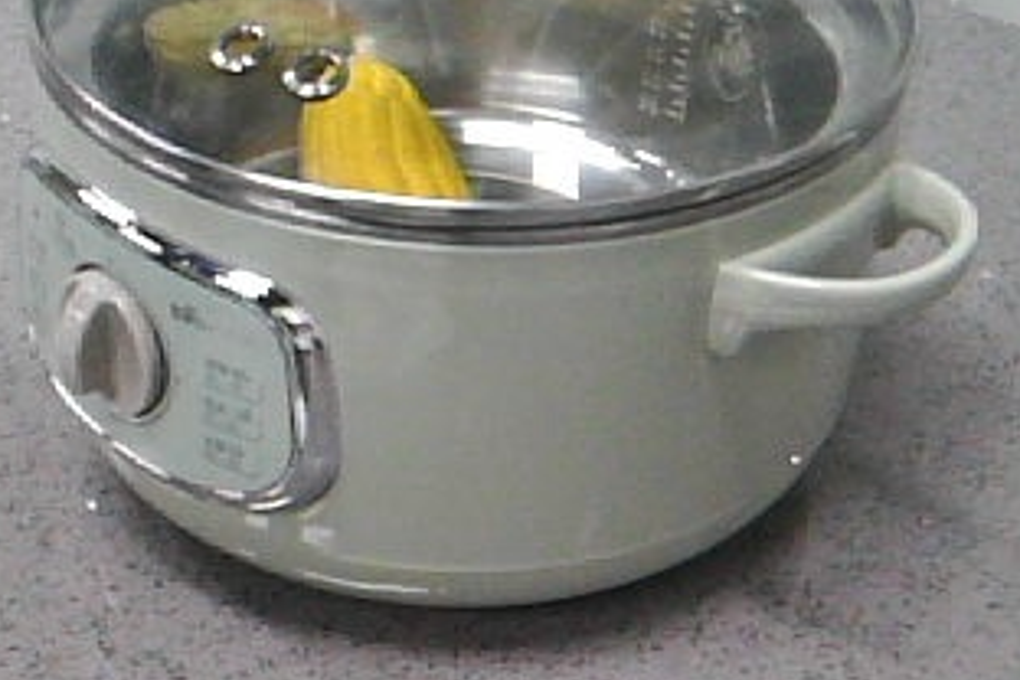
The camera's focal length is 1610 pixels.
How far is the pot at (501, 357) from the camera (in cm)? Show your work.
Actual size ≈ 23.6 cm
Opposite edges: (27, 207), (969, 207)
Size in pixels = 969 - 27 = 942 px
Depth = focal length * actual size / size in pixels = 1610 * 23.6 / 942 = 40.3 cm
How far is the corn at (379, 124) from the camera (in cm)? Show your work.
Actual size ≈ 4.2 cm
Opposite edges: (301, 117), (441, 131)
Size in pixels = sqrt((441 - 301)^2 + (131 - 117)^2) = 141 px
Depth = focal length * actual size / size in pixels = 1610 * 4.2 / 141 = 48.0 cm
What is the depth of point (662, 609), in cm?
46.4
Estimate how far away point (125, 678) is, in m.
0.443
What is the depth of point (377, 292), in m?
0.367
